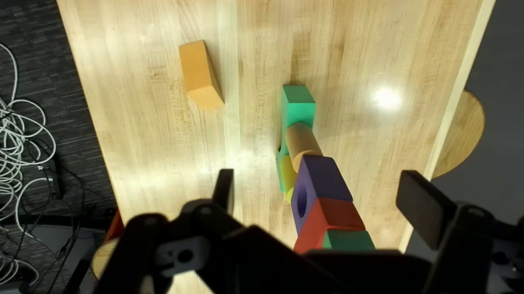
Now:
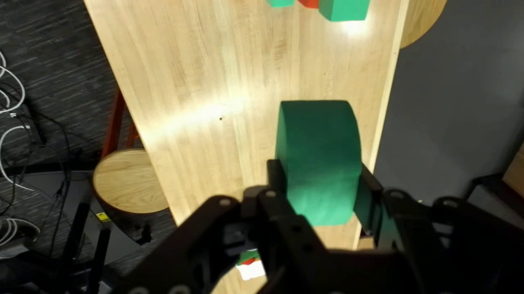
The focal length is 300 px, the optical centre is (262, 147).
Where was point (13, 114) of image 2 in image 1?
[40, 167]
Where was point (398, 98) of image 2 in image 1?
hidden
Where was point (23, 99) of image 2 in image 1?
[53, 154]
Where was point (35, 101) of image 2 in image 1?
[63, 157]
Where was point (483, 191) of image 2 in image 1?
out of view
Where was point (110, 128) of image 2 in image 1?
hidden
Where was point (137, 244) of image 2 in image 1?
out of view
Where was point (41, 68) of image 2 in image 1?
[76, 130]
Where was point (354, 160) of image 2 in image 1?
moved
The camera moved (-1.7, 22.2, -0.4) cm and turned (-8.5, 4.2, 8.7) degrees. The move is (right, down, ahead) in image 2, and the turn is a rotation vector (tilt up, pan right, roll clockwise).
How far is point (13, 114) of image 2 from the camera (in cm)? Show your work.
Same point in image 1: (40, 167)
Lens distortion: small
With the camera's turn undone = (40, 167) rotated by (8.5, -4.2, -8.7) degrees = (8, 159)
Parallax in y = 159 − 114 = 45 px
Pixels from centre = 159 − 147 = 12 px
Depth = (focal length × move down − pixels from centre × move ahead) / parallax = (300 × 22.2 − 12 × (-0.4)) / 45 = (6660 − (-4.8)) / 45 = 6664.8 / 45 = 148.1 cm
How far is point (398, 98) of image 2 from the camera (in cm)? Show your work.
Same point in image 1: hidden, so can't triangulate
Depth by eye ≈ 203.7 cm
